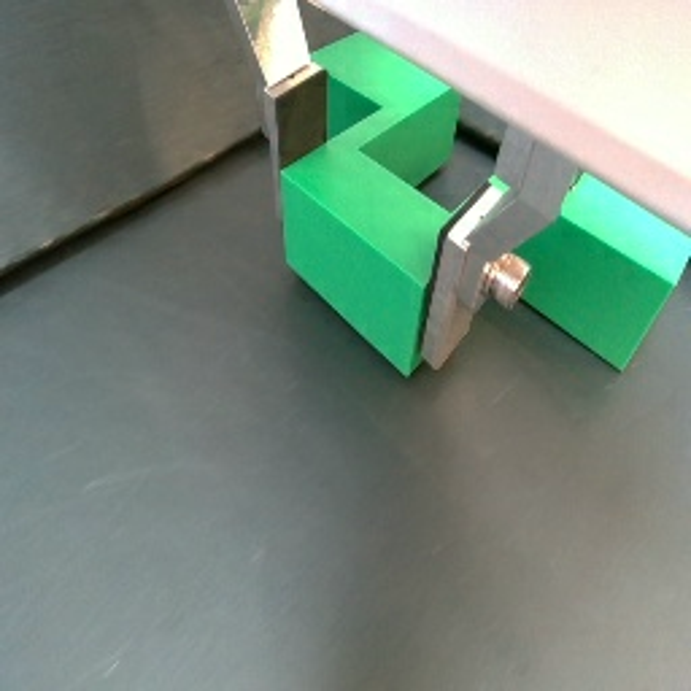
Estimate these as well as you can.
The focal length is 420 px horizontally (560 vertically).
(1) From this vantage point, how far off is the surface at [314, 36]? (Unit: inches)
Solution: Estimated at 9.3 inches.
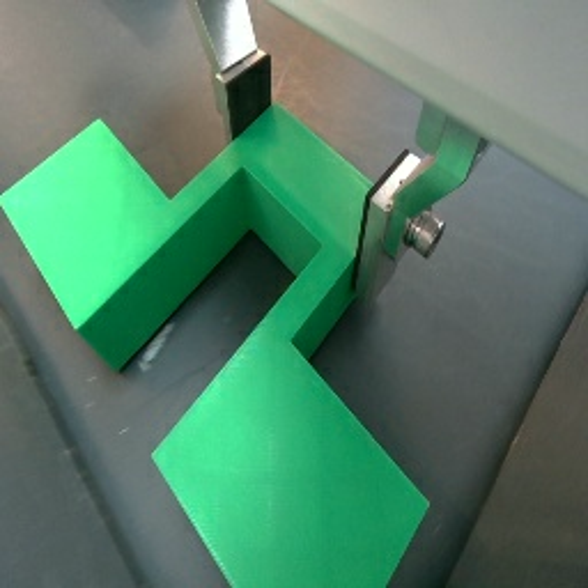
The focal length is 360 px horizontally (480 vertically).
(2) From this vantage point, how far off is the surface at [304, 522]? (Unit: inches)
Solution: Estimated at 4.0 inches.
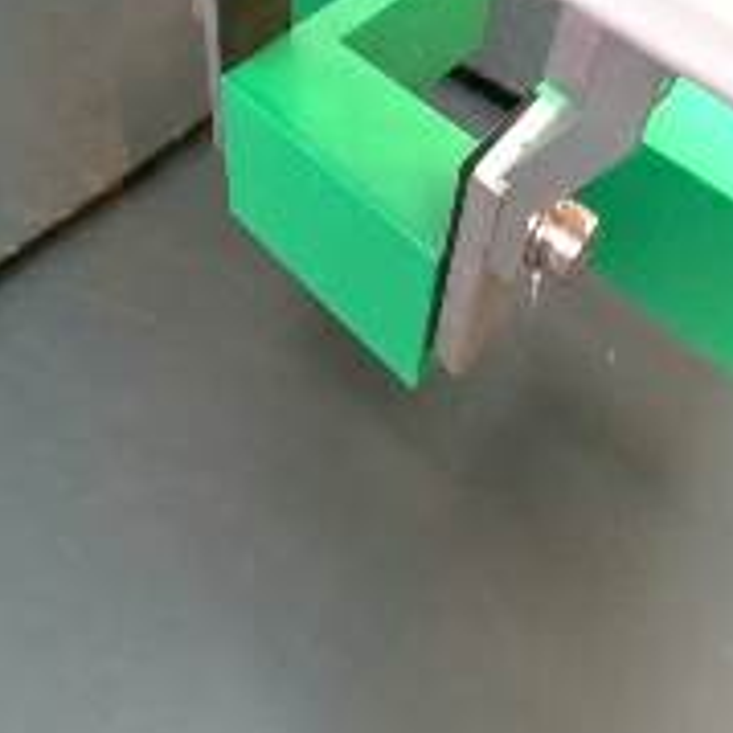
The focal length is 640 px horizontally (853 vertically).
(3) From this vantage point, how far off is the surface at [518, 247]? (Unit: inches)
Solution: Estimated at 4.5 inches.
